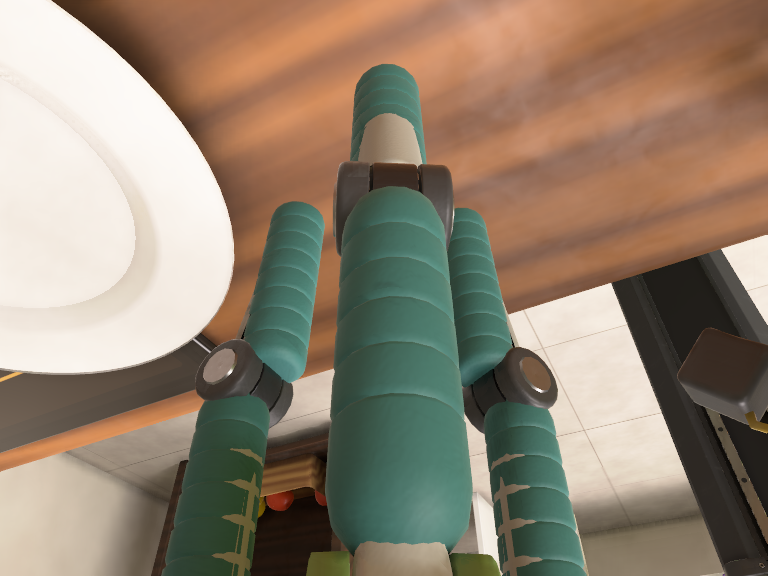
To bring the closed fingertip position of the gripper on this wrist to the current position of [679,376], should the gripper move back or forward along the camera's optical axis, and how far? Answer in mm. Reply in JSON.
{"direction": "forward", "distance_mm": 71}

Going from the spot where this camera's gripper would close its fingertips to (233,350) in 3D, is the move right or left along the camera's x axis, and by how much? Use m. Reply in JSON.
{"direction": "left", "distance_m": 0.029}

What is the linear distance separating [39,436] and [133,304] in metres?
0.24

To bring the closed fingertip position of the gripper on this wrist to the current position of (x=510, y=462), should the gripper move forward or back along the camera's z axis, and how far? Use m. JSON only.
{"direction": "back", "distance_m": 0.029}

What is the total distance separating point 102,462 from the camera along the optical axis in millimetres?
2302

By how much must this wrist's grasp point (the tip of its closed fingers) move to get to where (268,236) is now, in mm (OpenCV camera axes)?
(-28, 4, 6)

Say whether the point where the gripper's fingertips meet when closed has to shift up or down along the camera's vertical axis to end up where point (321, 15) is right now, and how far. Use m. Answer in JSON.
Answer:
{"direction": "up", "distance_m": 0.099}

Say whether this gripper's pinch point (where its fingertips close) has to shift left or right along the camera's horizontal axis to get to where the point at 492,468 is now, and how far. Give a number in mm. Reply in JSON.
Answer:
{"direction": "right", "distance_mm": 21}

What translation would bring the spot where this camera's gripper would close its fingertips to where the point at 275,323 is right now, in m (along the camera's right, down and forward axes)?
(-0.022, 0.024, -0.016)

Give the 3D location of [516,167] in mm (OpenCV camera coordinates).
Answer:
(70, -64, 293)

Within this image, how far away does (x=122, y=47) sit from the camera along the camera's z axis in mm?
245

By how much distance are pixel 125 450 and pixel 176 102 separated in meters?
2.30

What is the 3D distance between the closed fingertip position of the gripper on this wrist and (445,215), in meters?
0.06

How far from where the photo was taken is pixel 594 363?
180.6cm

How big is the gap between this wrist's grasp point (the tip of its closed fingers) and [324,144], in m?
0.17

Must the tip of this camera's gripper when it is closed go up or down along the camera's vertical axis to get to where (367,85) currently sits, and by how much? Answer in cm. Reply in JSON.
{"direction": "up", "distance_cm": 2.3}

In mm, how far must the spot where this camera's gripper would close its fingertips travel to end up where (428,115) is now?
157

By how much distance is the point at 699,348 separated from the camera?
0.20m

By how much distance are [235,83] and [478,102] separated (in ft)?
0.38

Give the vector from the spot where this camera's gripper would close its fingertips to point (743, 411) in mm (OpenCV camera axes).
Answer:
(123, 59, 59)
